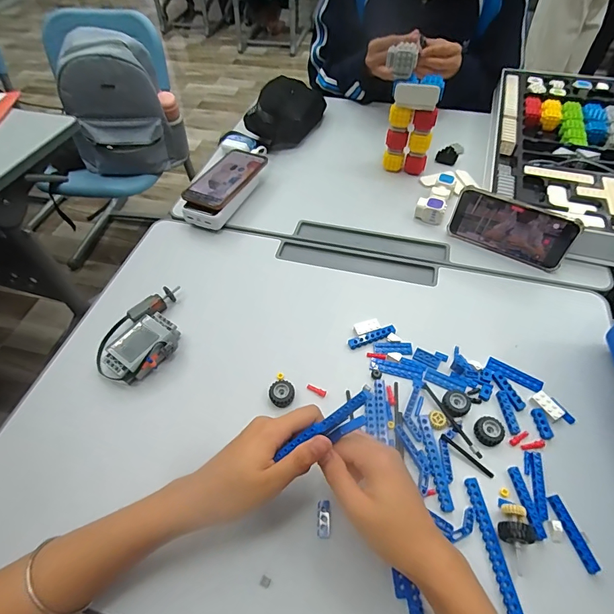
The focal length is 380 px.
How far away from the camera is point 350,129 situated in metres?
0.82

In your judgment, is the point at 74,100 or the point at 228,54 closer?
the point at 74,100

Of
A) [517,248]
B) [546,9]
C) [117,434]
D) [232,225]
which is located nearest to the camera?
[117,434]

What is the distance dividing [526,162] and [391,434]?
0.52 meters

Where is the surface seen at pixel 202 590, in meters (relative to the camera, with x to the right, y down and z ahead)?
(-0.092, 0.250, 0.334)

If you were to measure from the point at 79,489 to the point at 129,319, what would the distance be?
0.21 m

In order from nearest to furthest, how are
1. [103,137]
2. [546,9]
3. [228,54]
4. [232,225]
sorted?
[232,225], [103,137], [546,9], [228,54]

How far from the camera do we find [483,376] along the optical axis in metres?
0.45

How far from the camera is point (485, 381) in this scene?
1.471ft

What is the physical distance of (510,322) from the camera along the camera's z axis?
50.1 cm

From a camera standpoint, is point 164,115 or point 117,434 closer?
point 117,434

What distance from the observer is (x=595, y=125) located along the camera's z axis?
707mm

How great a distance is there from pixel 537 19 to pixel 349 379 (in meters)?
1.85

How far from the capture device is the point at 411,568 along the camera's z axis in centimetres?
28.8

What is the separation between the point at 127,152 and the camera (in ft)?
3.66

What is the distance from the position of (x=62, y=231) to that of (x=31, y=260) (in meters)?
0.67

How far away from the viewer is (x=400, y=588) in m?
0.34

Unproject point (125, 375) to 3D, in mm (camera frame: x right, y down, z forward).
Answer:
(-216, 82, 452)

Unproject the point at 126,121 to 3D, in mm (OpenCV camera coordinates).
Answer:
(-496, -509, 1045)

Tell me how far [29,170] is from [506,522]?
98.9 centimetres

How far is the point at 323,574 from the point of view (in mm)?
352

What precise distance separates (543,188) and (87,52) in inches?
41.25

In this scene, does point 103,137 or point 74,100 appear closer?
point 74,100
